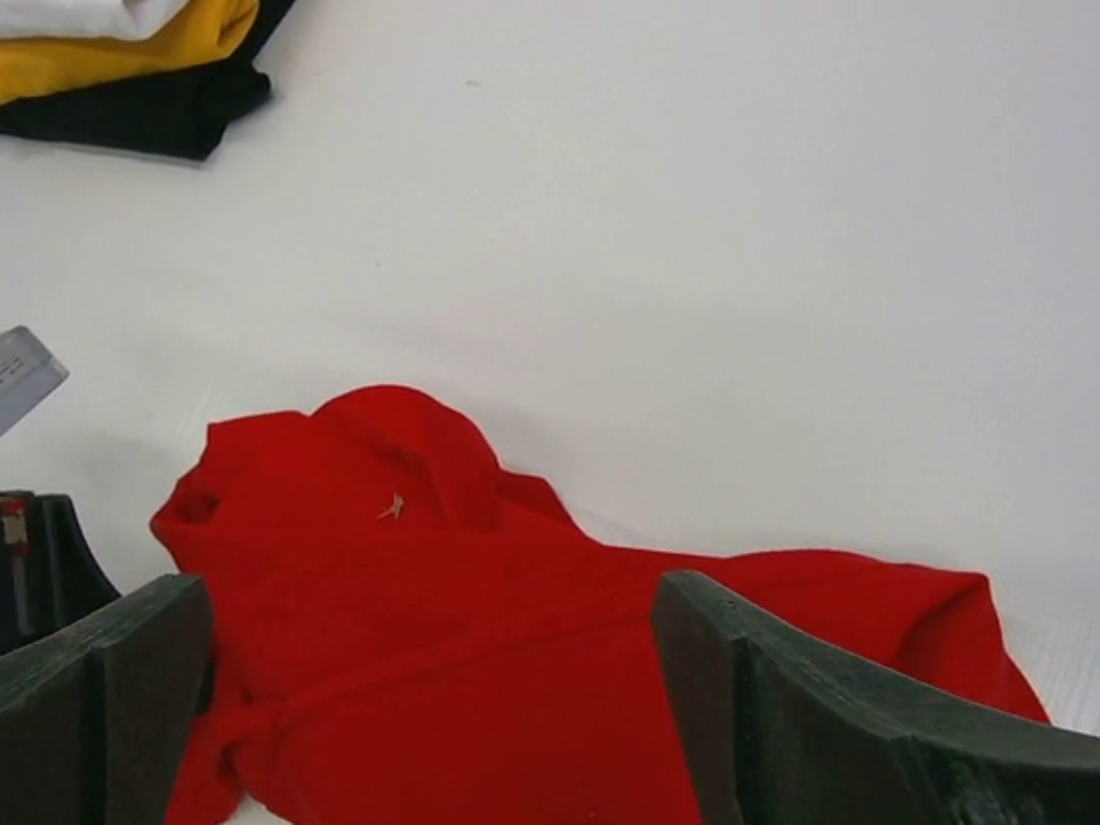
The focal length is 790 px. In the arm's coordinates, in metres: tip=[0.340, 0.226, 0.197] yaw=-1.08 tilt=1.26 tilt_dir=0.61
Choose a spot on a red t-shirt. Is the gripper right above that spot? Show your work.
Red t-shirt: pixel (477, 644)
Going straight down, the gripper lands at: (594, 686)
Gap right in the picture ≈ -0.042 m
Gap up in the picture ≈ 0.017 m
Picture right, in the arm's axes = (cos(yaw), sin(yaw)) = (cos(-1.08), sin(-1.08)) = (0.471, -0.882)
Picture up, in the arm's axes = (-sin(yaw), cos(yaw)) = (0.882, 0.471)
Move = gap right · picture right + gap up · picture up = -0.042 · (0.471, -0.882) + 0.017 · (0.882, 0.471) = (-0.005, 0.045) m
Goal = tip + move = (0.340, 0.226) + (-0.005, 0.045) = (0.335, 0.271) m
Distance to move = √((-0.005)² + 0.045²) = 0.045 m
Lined up (within 0.02 m)? 0.045 ≥ 0.02, so no
